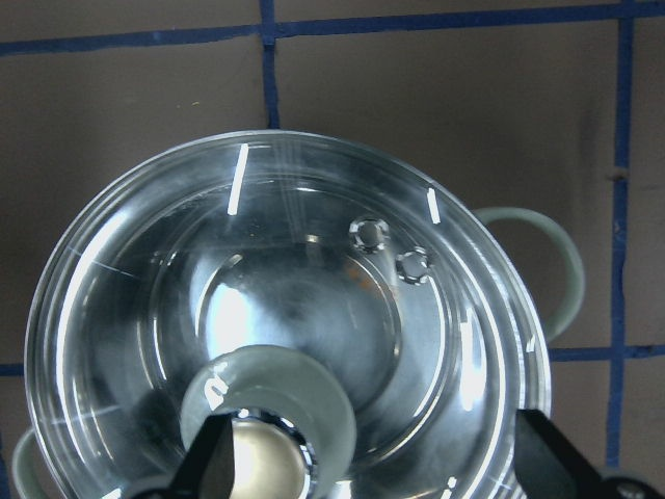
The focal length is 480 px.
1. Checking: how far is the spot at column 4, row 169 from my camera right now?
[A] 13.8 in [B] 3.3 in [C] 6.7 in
A
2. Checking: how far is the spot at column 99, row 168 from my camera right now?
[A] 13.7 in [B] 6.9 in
A
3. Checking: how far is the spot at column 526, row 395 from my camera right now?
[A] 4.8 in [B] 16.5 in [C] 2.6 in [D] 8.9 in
D
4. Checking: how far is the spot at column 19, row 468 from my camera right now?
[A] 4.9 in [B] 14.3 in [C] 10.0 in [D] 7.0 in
C
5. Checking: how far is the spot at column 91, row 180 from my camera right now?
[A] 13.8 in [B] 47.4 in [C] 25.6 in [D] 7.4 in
A
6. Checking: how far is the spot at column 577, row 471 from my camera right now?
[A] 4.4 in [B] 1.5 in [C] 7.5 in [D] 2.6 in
A
